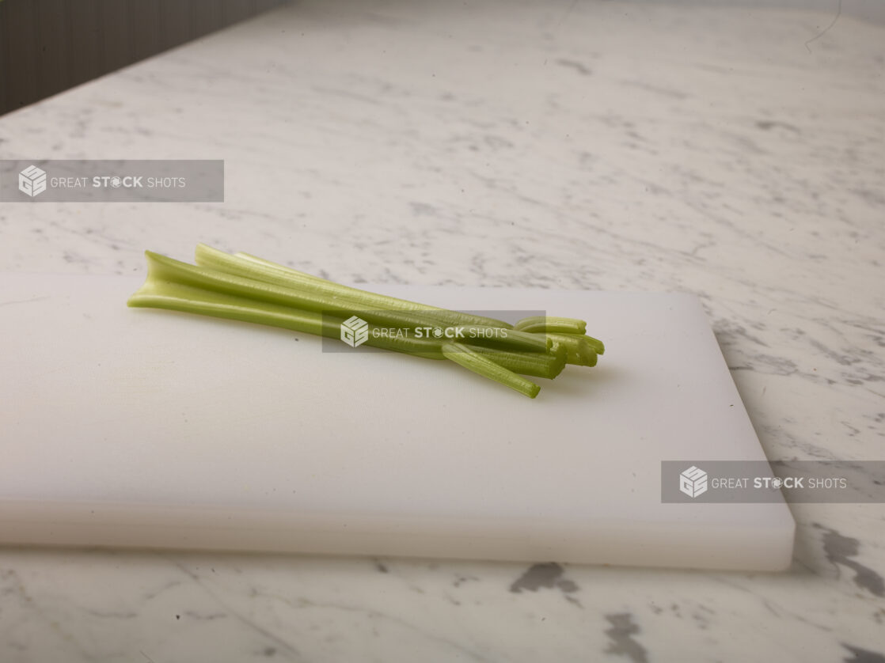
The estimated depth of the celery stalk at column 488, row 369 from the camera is 68.7 cm.
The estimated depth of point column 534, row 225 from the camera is 91.7 cm.
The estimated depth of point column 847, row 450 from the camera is 68.7 cm.
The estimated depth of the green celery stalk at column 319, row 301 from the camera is 73.1 cm.
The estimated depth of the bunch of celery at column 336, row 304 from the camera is 73.1 cm.
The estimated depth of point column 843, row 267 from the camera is 86.9 cm.
